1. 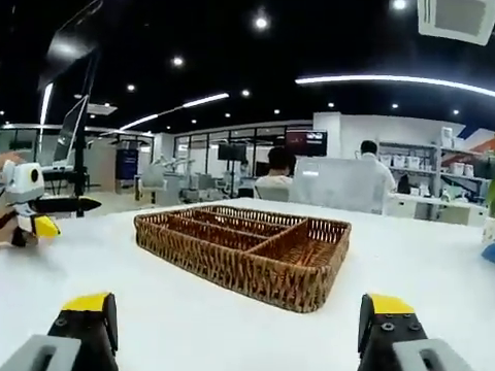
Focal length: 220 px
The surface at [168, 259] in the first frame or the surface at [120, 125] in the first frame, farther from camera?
surface at [120, 125] in the first frame
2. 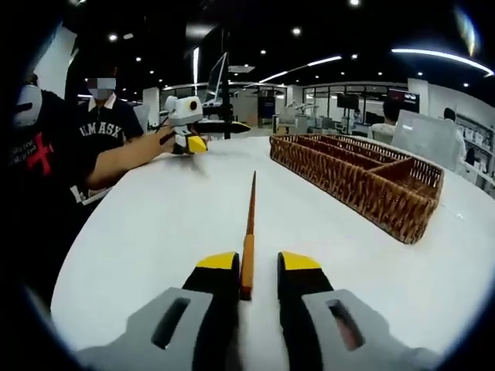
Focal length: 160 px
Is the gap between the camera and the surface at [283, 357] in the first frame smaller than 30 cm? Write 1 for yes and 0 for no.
1
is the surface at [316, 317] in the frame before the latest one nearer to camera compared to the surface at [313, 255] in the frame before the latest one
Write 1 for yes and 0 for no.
1
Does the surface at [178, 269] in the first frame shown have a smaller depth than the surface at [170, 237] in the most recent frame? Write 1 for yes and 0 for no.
0
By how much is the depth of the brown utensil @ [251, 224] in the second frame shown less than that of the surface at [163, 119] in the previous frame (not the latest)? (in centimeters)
501.0
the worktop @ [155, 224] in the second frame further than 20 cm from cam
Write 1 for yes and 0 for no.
0
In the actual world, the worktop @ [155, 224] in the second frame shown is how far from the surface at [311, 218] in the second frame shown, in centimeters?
17.9
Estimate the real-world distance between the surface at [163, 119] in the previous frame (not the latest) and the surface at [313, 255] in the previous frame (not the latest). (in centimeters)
565.0
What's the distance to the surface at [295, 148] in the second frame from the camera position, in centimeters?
27.9
